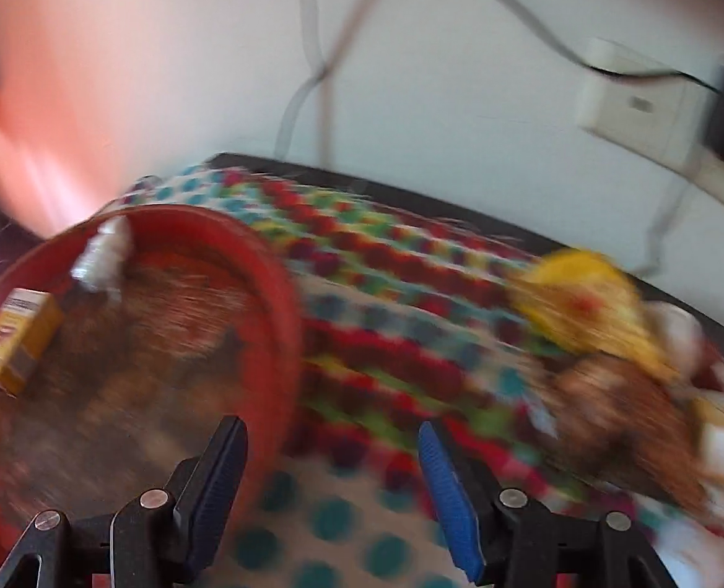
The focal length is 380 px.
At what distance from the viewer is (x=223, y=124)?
0.44 metres

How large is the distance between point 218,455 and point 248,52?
0.42m

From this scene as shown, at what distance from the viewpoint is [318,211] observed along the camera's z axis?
35.7 cm

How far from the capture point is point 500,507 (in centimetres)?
6.7

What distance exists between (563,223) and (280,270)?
268 mm

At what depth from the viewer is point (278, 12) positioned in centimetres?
30.8

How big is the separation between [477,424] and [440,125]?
26.4 centimetres

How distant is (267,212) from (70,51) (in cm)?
58.3

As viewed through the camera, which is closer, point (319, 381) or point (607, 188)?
point (319, 381)

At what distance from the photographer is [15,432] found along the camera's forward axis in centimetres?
17.9

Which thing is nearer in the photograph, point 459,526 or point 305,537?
point 459,526

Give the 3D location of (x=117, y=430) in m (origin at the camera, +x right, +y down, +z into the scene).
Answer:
(-0.154, 0.084, 0.194)

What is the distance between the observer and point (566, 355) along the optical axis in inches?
8.01

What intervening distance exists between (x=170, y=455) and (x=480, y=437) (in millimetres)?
182

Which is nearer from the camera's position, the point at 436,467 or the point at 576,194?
the point at 436,467

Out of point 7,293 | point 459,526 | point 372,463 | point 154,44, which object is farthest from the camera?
point 154,44

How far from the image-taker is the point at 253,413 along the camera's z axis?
0.689 feet

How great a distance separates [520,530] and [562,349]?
17.6cm

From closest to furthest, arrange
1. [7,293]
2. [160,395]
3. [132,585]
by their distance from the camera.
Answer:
[132,585] < [160,395] < [7,293]

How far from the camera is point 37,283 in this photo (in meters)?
0.27

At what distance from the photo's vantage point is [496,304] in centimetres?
28.0

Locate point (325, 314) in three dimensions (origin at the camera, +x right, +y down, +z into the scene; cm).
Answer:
(-2.6, 1.4, 26.9)

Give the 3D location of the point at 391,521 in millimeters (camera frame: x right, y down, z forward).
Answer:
(17, 115, 170)
